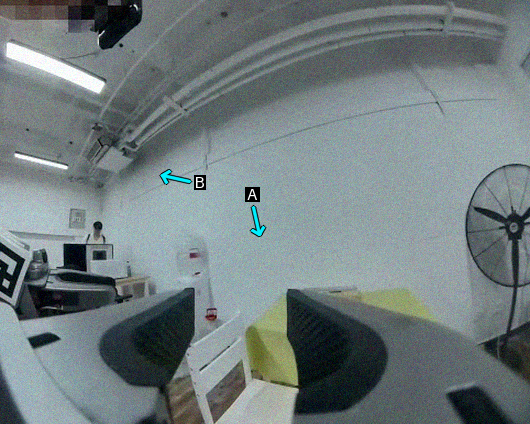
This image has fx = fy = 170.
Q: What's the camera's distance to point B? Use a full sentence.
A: From the lens, point B is about 2.47 m away.
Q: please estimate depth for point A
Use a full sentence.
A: The distance between the lens and point A is 1.62 m.
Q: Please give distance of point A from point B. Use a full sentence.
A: Taking depth into account, point A and point B are 2.08 m apart.
